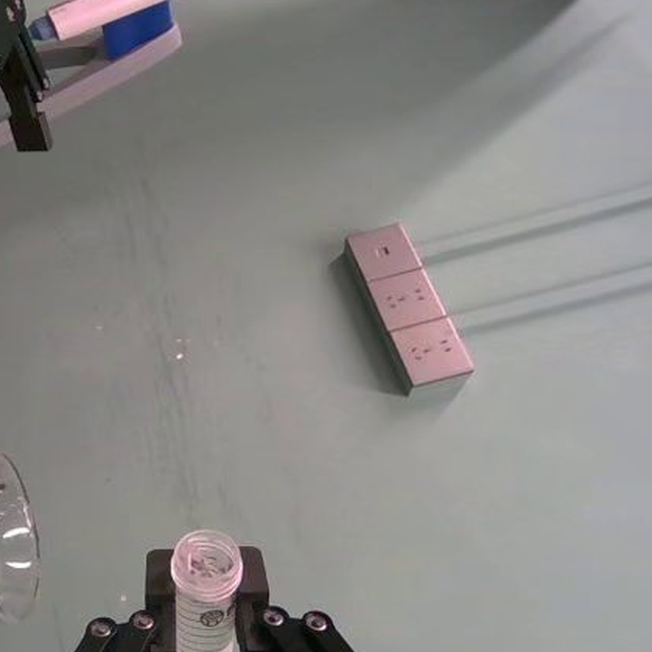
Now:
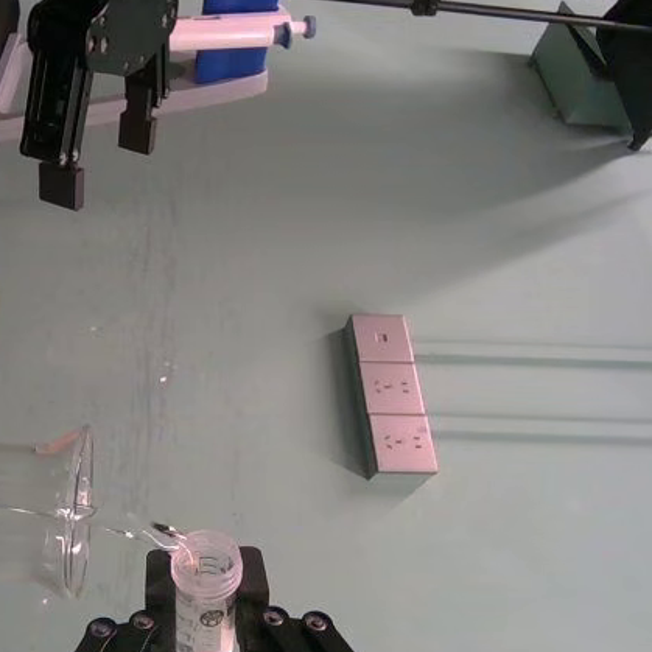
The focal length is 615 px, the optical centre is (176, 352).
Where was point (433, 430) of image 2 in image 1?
[459, 328]
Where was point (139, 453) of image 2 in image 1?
[175, 434]
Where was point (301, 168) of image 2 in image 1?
[259, 107]
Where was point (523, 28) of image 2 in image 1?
out of view
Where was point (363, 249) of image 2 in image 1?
[343, 169]
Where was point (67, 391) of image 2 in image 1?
[90, 394]
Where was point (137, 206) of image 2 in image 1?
[109, 194]
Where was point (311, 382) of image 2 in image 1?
[325, 316]
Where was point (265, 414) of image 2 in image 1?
[287, 361]
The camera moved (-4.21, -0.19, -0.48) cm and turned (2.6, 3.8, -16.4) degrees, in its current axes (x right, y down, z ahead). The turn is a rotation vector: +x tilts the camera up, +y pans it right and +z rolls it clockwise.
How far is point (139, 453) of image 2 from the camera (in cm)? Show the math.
Same point in image 1: (175, 434)
Lens distortion: small
With the camera's turn undone = (175, 434) rotated by (-2.6, -3.8, 16.4) degrees = (107, 453)
Shift in x = 107 - 139 = -32 px
Pixels from centre = 107 - 176 = -69 px
Depth = (focal length · move right - pixels from centre · move ahead) / shift = (615 · (-4.21) - (-69) · (-0.48)) / (-32) = (-2589.15 - 33.12) / (-32) = -2622.27 / (-32) = 81.9 cm
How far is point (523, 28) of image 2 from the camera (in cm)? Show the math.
Same point in image 1: out of view, so can't triangulate
Estimated depth ≈ 143.4 cm
